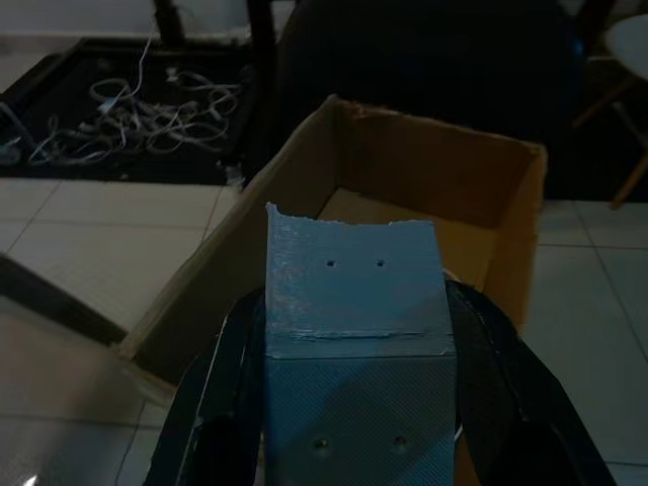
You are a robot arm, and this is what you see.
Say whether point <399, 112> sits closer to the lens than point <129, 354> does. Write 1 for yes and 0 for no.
0
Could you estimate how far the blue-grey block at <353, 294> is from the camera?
9.2 centimeters
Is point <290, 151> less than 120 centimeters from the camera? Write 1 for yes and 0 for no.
1
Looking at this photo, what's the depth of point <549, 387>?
6.9 centimeters
